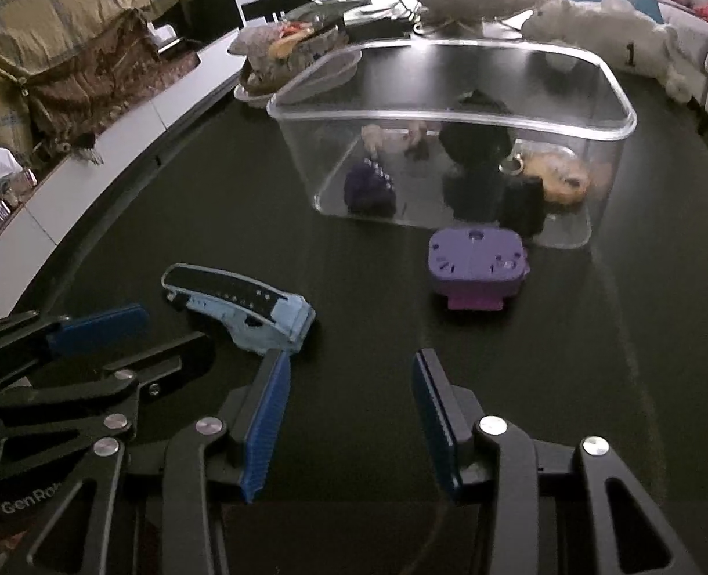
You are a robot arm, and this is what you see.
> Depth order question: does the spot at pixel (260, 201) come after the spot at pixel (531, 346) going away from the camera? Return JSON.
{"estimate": true}
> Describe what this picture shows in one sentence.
A gripper reaches over a dark table that holds a strapped watch-like item, a small boxy object and a clear plastic bin with several things in it.
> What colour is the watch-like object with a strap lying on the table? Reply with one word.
Blue
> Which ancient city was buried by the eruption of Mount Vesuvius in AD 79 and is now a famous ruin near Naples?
Pompeii
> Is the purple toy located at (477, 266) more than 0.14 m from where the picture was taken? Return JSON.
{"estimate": true}
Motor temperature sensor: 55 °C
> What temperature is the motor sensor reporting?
The motor temperature sensor reads 55 °C.
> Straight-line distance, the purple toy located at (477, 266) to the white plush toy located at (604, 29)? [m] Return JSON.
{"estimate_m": 0.490}
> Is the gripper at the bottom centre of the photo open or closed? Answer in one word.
Open
